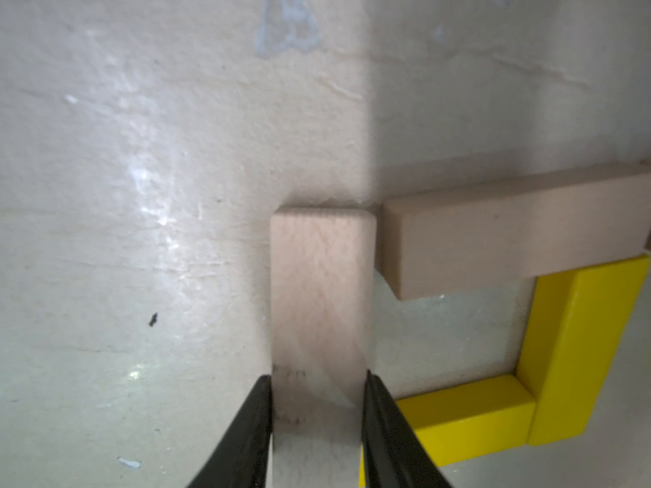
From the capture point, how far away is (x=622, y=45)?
0.087 metres

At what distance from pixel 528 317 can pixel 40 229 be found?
0.596 ft

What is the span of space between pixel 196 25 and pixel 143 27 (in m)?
0.012

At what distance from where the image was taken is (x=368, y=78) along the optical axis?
78 mm

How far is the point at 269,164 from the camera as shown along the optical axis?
0.081m

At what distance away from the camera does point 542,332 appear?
4.52 inches

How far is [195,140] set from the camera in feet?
0.248

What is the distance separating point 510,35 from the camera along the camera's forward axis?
8.0cm

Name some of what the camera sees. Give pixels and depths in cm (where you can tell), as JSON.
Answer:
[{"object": "yellow bars", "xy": [584, 338], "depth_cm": 11.0}, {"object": "pale wooden bar", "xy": [323, 287]}]

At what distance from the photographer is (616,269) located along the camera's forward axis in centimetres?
10.0

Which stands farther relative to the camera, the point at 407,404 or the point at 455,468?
the point at 455,468

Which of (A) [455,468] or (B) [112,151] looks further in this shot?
(A) [455,468]

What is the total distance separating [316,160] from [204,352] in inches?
3.06

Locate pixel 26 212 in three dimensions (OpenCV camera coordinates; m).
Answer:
(-0.085, -0.008, 0.075)

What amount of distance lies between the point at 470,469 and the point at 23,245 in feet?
0.747

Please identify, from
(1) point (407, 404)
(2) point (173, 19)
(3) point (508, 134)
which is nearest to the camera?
(2) point (173, 19)

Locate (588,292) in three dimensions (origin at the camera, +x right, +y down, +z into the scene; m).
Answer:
(0.095, 0.016, 0.102)

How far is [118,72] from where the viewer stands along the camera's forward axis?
0.067 m
